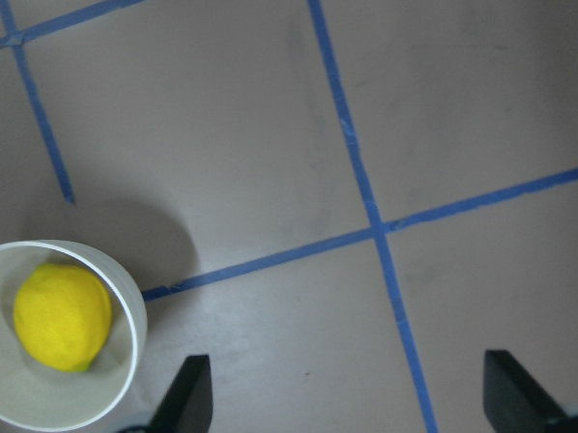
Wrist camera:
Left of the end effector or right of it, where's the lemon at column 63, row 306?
left

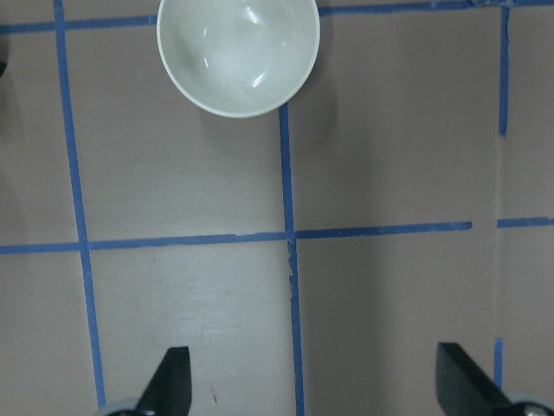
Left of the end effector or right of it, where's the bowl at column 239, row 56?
left

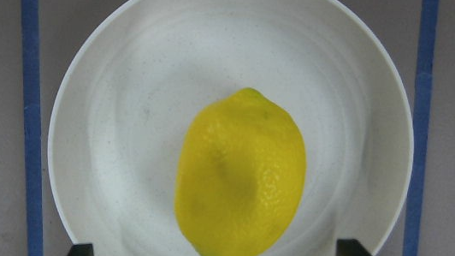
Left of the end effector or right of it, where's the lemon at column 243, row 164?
right

